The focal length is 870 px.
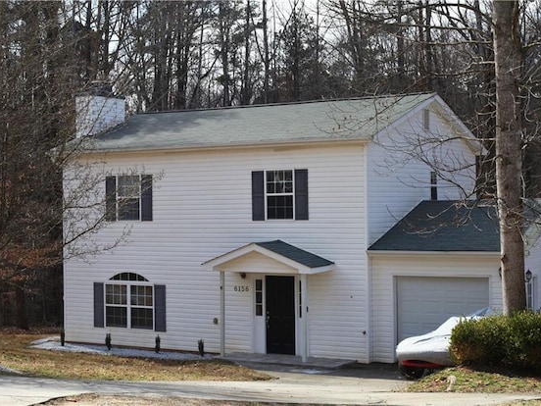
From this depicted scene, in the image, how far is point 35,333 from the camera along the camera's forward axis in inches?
1201

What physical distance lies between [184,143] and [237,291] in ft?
14.1

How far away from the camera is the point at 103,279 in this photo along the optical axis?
2537 centimetres

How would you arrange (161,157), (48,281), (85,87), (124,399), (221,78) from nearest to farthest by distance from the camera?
(124,399)
(85,87)
(161,157)
(48,281)
(221,78)

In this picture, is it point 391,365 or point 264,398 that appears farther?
point 391,365

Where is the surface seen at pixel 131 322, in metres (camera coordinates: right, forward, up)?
(-3.98, 25.02, -3.42)

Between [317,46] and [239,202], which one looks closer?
[239,202]

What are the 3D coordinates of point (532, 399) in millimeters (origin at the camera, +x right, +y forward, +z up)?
(3767, 12593, -2824)

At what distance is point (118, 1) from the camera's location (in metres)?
39.3

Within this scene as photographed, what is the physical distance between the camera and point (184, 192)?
24180 mm

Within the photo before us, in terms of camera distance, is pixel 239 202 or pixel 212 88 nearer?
pixel 239 202

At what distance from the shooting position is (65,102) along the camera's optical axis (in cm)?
1875

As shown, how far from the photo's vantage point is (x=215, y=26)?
45.3 m

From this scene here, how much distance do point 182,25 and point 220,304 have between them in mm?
22514

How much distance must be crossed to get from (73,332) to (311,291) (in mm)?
7882

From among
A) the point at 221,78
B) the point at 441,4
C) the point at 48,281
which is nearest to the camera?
the point at 441,4

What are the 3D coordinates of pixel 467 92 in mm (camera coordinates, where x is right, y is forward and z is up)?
(6701, 29866, 3760)

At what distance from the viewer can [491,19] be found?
1509cm

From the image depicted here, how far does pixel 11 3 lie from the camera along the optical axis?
19147mm

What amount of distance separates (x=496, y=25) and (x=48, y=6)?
10.4 m

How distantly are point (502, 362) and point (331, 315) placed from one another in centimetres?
755

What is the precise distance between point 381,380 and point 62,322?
2024 cm

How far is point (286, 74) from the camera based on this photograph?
44729 mm
